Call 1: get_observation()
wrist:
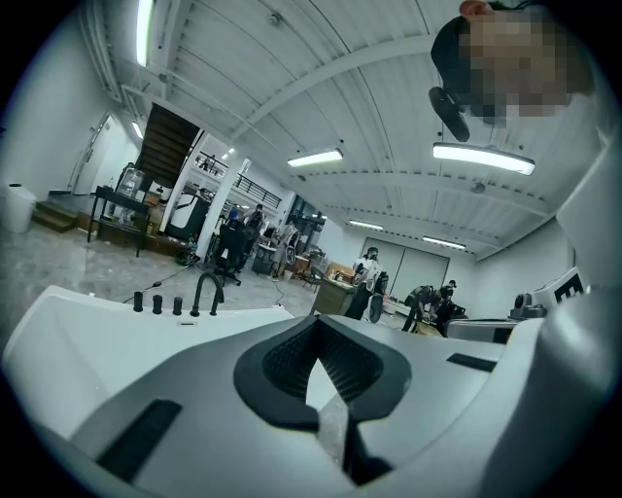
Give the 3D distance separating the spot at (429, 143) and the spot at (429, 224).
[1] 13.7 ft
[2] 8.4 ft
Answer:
[2] 8.4 ft
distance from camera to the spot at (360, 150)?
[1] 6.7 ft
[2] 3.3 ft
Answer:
[1] 6.7 ft
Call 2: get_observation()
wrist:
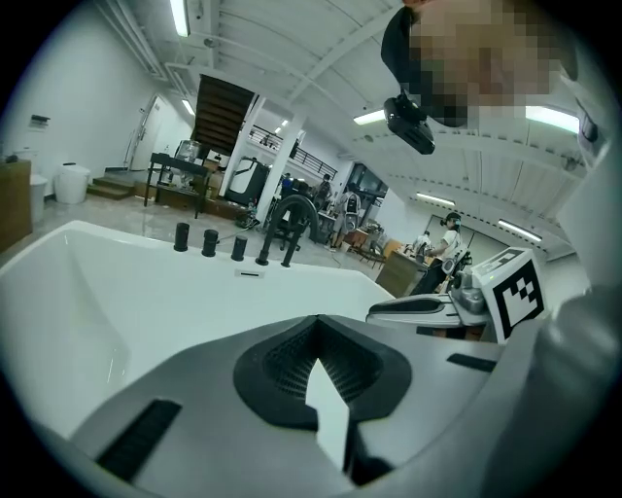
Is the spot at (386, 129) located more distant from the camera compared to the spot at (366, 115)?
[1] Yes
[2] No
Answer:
[1] Yes
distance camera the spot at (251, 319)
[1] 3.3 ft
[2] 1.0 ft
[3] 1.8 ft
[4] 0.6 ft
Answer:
[3] 1.8 ft
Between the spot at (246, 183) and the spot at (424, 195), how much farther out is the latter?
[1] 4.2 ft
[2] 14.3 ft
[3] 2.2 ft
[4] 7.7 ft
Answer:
[3] 2.2 ft
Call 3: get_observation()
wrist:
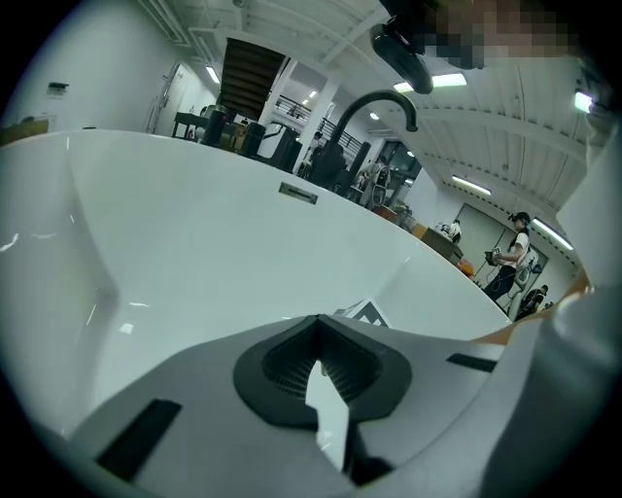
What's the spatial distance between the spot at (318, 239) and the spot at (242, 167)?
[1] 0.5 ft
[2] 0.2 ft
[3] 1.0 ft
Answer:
[3] 1.0 ft
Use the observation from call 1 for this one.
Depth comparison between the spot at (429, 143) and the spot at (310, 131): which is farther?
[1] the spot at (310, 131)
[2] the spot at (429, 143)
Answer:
[1] the spot at (310, 131)
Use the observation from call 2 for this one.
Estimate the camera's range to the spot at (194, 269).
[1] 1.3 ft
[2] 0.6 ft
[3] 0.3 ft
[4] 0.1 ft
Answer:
[1] 1.3 ft
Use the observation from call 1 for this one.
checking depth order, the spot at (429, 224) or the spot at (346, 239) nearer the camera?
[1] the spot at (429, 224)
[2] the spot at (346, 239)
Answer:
[1] the spot at (429, 224)
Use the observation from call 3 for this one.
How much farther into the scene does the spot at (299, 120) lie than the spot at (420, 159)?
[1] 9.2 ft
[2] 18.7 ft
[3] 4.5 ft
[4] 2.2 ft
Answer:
[1] 9.2 ft
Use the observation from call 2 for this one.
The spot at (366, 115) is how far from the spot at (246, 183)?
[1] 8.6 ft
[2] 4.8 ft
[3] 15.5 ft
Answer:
[1] 8.6 ft
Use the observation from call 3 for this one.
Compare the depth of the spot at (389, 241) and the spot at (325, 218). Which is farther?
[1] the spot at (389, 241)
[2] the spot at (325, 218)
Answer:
[1] the spot at (389, 241)
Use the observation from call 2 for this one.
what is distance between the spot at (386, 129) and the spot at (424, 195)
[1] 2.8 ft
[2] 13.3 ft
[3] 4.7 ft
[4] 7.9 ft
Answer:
[4] 7.9 ft
